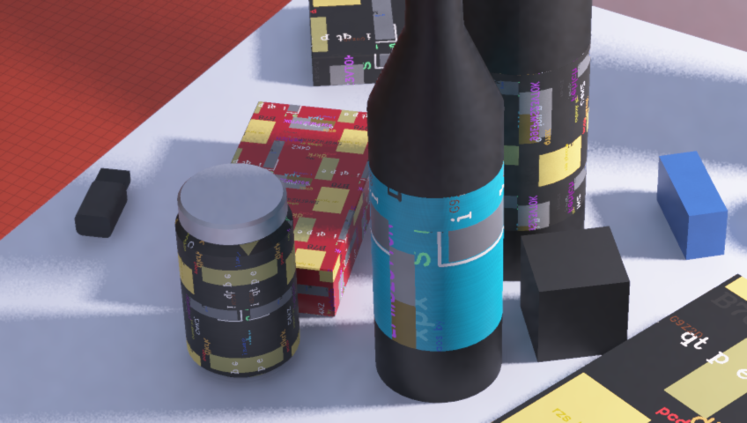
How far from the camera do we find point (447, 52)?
1237 mm

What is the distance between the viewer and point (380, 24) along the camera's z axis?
164.6cm

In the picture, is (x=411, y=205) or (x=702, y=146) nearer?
(x=411, y=205)

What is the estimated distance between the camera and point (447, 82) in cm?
124.1

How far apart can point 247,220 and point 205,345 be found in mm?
96

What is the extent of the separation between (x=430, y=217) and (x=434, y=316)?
2.81 inches

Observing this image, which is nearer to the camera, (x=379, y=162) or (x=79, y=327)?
(x=379, y=162)

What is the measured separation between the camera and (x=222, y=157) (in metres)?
1.564

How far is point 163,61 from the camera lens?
9.595ft

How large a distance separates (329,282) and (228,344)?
3.29 inches

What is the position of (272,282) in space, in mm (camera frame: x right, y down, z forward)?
(-58, 41, 1342)

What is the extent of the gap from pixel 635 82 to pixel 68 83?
1.390m

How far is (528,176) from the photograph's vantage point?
140.0cm

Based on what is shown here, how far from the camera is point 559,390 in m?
1.315

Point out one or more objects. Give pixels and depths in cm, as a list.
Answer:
- plug (103,204): 149.7 cm
- jar (237,270): 132.6 cm

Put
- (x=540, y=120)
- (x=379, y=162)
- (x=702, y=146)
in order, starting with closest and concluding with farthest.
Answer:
(x=379, y=162), (x=540, y=120), (x=702, y=146)

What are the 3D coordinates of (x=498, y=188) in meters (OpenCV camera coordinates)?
(0.070, -0.013, 1.292)

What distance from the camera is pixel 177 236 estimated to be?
134.0 centimetres
